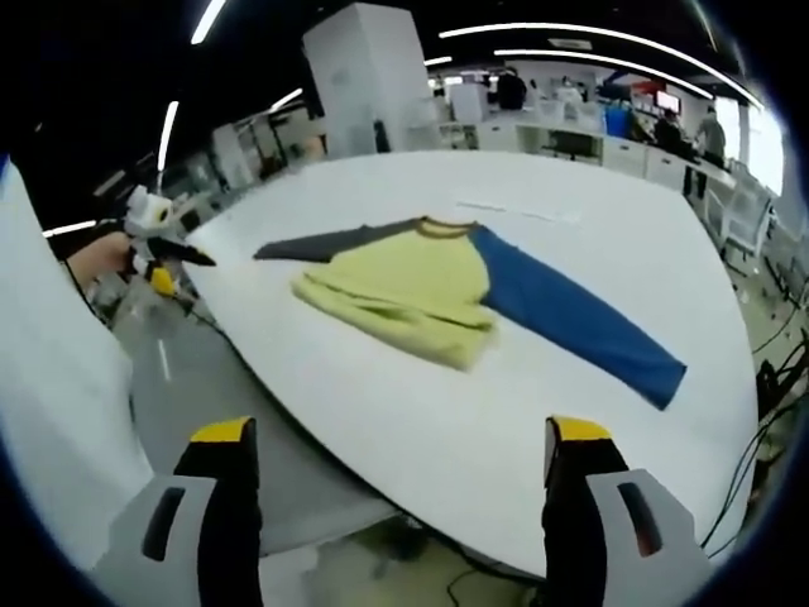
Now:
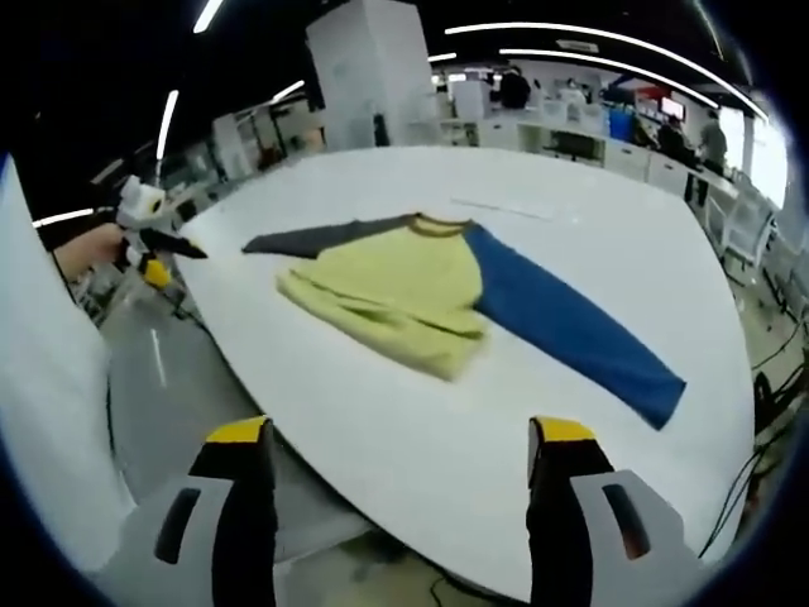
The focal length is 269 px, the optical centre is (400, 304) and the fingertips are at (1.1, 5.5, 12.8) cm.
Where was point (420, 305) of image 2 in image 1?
[431, 302]
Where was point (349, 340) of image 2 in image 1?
[366, 337]
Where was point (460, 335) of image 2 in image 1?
[471, 328]
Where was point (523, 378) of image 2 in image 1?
[532, 366]
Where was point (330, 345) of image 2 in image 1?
[348, 343]
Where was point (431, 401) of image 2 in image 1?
[446, 390]
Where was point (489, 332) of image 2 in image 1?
[497, 324]
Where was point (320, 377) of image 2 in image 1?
[340, 372]
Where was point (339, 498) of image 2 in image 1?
[363, 484]
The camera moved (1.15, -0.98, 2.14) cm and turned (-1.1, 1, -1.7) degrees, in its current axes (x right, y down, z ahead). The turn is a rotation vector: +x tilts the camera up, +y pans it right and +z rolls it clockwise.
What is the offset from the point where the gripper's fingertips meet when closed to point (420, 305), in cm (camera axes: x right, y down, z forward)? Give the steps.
Match in image 1: (431, 302)
Lens distortion: small
Without the rotation = (431, 302) rotated by (1.1, -1, 1.7) degrees = (426, 298)
Disparity in y = 298 - 305 = -7 px, too small to triangulate
Depth by eye ≈ 34.8 cm
Right of the camera = (x - centre x) * depth / focal length = (420 - 400) * 34.8 / 269 = 2.6 cm
Down from the camera = (y - centre y) * depth / focal length = (305 - 304) * 34.8 / 269 = 0.1 cm
From the fingertips = (right, down, depth) - fingertips = (2.6, 0.1, 34.8) - (1.1, 5.5, 12.8) = (1.5, -5.4, 22.0) cm
Would the fingertips close on that exact spot? no
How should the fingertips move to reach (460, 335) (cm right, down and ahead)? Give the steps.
Match in image 1: (471, 328)
Lens distortion: small
Without the rotation = (471, 328) rotated by (1.1, -1, 1.7) degrees = (465, 325)
Disparity in y = 325 - 335 = -10 px
Pixels from centre = 325 - 304 = 21 px
Depth = (focal length * move down - pixels from centre * move ahead) / disparity = (269 * (-0.98) - 21 * 2.14) / (-10) = (-263.62 - 44.94) / (-10) = -308.56 / (-10) = 30.9 cm
Right of the camera ≈ 7.1 cm
Down from the camera ≈ 3.7 cm
From the fingertips = (right, down, depth) - fingertips = (7.1, 3.7, 30.9) - (1.1, 5.5, 12.8) = (6.0, -1.8, 18.1) cm
Would the fingertips close on that exact spot? no
